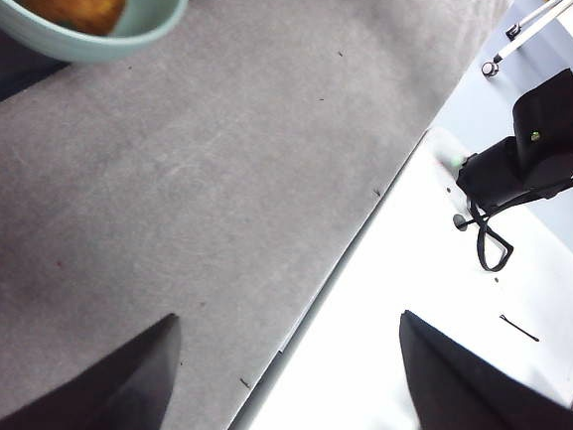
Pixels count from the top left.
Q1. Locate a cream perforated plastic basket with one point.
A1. Cream perforated plastic basket not found.

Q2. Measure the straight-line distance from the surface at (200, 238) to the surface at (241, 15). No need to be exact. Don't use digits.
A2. Twenty-three centimetres.

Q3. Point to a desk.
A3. (214, 175)

